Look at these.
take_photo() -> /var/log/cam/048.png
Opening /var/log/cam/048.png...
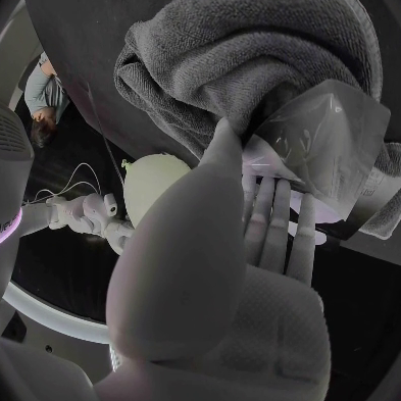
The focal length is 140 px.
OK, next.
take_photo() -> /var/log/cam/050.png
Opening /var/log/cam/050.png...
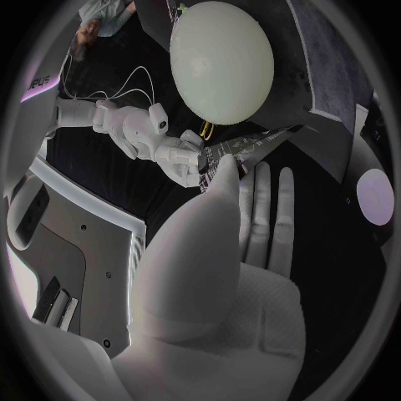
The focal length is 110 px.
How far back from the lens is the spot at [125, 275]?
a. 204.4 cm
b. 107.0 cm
b
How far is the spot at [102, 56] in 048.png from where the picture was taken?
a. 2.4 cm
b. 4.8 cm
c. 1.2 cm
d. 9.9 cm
d
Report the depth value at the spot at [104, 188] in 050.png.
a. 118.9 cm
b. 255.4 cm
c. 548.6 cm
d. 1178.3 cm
a
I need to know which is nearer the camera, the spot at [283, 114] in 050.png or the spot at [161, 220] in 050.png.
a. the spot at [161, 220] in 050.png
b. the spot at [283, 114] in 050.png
b
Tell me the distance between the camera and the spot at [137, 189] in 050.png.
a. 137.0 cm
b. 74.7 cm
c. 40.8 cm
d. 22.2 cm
a
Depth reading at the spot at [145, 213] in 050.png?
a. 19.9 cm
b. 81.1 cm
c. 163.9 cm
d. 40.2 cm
c
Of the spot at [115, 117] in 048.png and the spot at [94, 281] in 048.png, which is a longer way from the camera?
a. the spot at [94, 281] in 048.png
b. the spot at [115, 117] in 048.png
a
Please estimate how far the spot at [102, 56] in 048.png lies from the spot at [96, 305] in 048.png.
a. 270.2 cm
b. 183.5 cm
b
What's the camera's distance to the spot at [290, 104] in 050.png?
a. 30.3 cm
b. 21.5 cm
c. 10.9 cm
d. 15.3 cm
d
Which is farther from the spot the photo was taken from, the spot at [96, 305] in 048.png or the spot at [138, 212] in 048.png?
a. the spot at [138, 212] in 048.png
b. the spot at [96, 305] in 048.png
b
